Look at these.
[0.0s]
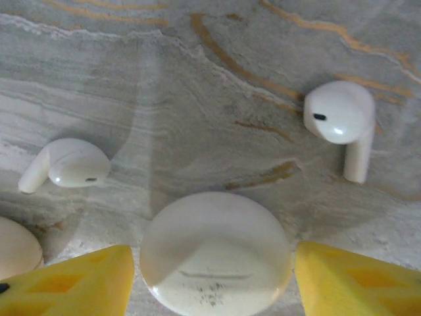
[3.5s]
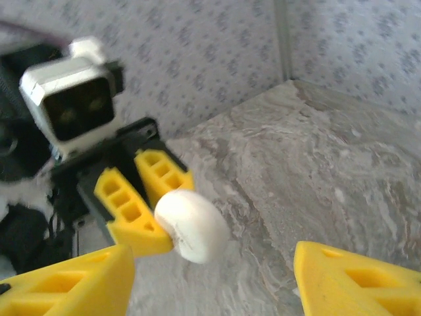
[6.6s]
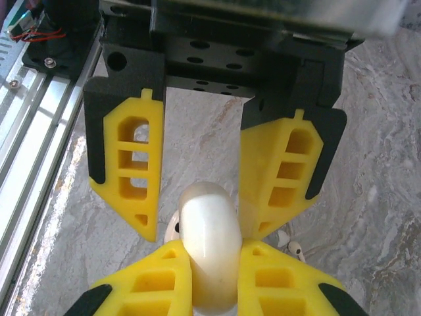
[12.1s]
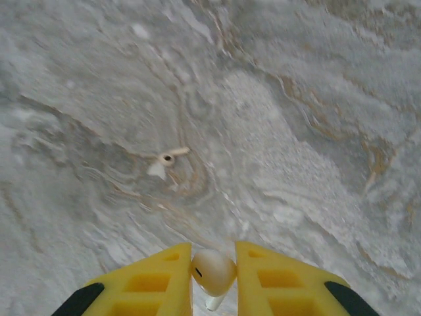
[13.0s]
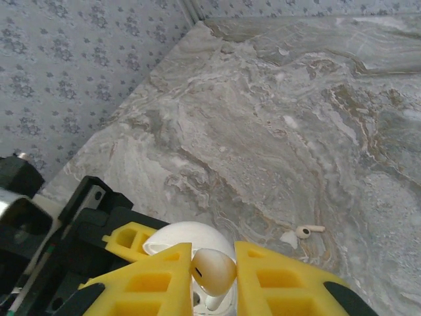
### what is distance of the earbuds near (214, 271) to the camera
I'd say 7.9 cm.

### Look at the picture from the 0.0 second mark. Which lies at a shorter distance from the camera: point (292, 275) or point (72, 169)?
It looks like point (72, 169) is nearer.

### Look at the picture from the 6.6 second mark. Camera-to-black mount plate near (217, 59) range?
It's roughly 9.8 cm from the lens.

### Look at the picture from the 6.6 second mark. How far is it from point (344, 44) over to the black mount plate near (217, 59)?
Roughly 4.8 cm.

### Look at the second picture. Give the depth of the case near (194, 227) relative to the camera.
Its depth is about 13.6 cm.

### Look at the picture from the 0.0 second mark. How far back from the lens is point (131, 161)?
It's 8.2 cm away.

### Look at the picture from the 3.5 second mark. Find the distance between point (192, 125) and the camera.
81.0 cm or so.

